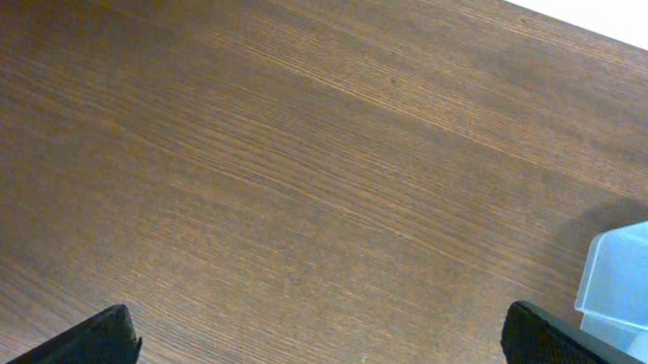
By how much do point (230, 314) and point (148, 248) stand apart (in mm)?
84

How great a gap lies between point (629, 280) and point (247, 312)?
306 millimetres

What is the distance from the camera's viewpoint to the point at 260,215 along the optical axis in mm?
311

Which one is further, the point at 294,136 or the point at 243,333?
the point at 294,136

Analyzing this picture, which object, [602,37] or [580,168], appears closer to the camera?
[580,168]

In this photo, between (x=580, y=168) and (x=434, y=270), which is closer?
(x=434, y=270)

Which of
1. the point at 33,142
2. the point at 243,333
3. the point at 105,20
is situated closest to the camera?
the point at 243,333

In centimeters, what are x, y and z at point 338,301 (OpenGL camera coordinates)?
(1.2, -9.3, -29.8)

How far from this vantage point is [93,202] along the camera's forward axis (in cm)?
31.0

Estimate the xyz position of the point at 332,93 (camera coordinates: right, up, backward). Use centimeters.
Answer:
(0.8, 7.7, -33.6)

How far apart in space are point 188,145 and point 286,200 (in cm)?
9.5

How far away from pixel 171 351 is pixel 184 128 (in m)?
0.177

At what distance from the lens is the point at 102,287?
29.6cm

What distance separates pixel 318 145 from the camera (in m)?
0.325

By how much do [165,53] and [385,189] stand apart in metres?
0.225

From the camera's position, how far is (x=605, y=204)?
0.320 m

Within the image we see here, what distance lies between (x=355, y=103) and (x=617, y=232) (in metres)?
0.242

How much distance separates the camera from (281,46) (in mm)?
344

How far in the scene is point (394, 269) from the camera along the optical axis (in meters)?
0.304

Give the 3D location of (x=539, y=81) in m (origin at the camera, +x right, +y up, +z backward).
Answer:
(0.193, 0.090, -0.343)

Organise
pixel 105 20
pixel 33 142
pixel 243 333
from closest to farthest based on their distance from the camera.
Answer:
pixel 243 333
pixel 33 142
pixel 105 20

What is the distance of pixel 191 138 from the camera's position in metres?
0.323

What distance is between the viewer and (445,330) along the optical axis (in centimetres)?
29.5
